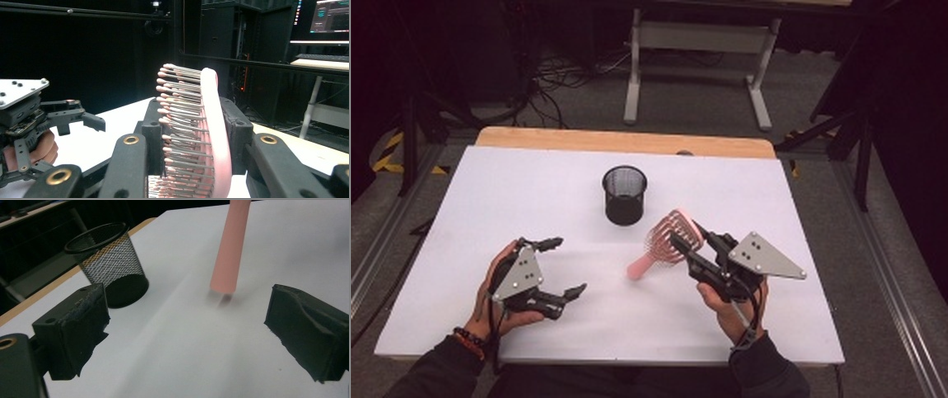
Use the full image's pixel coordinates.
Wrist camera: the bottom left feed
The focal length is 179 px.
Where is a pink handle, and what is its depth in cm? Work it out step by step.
Location: (228, 245)
Edge pixels: (219, 248), (241, 252)
Span in pixels = sqrt((241 - 219)^2 + (252 - 248)^2) = 22 px
Physical span: about 2.5 cm
Distance from the camera = focal length * physical span / span in pixels = 179 * 2.5 / 22 = 20.3 cm
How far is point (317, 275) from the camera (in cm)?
22.3
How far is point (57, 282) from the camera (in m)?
0.449
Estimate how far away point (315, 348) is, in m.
0.068
